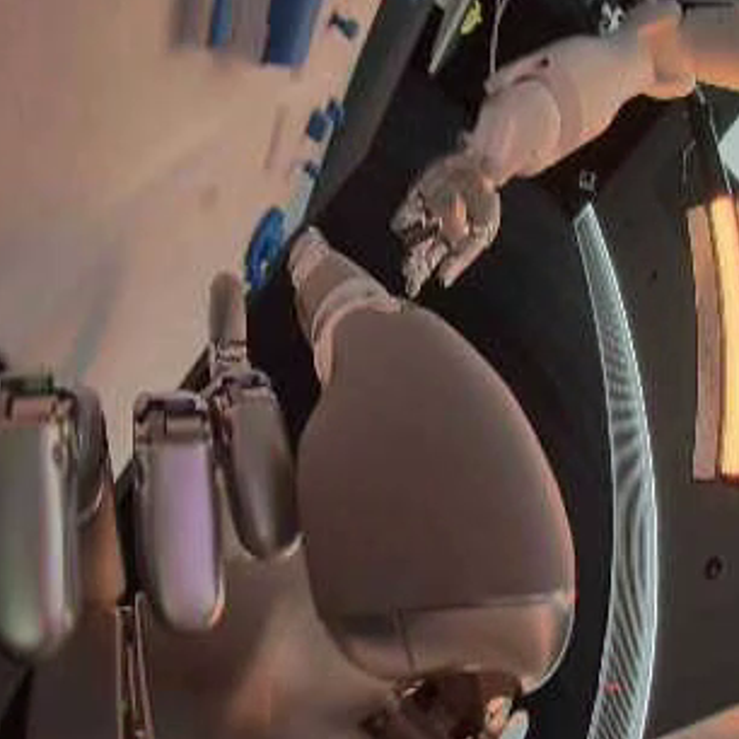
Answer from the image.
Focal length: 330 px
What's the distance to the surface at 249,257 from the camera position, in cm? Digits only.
30.7
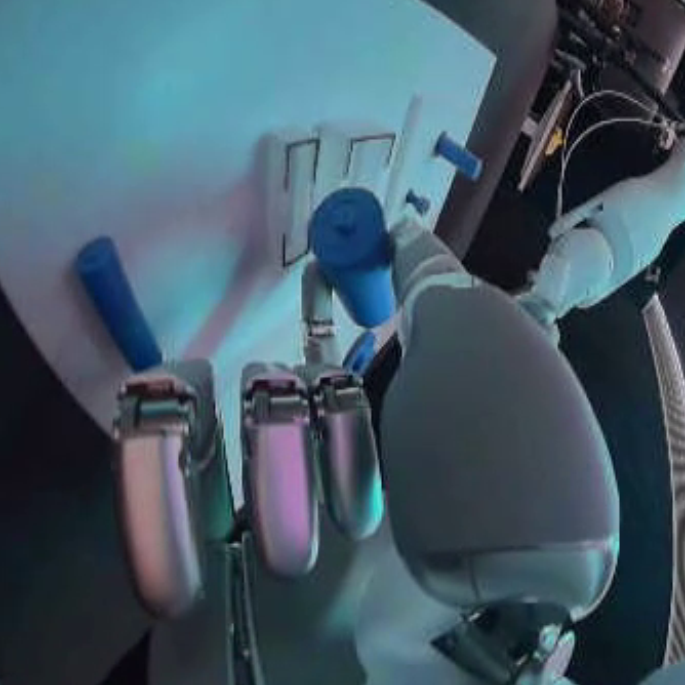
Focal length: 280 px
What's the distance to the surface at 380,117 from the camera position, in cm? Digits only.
15.1
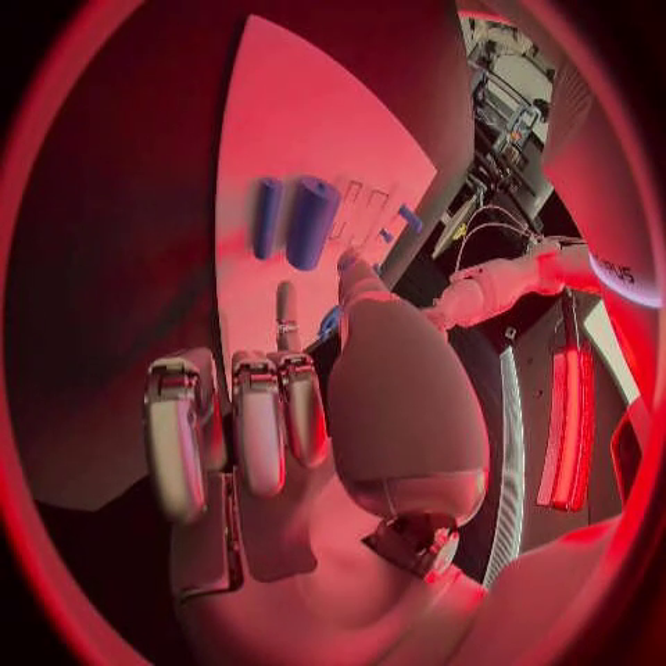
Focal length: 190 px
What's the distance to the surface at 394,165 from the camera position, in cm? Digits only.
19.2
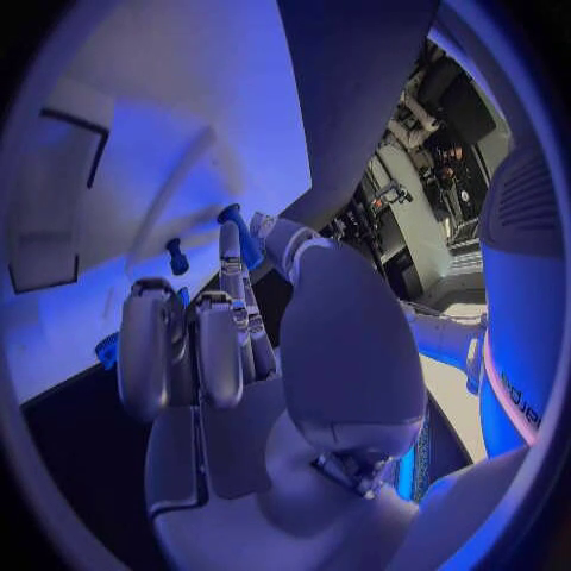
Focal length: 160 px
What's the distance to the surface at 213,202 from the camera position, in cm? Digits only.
10.6
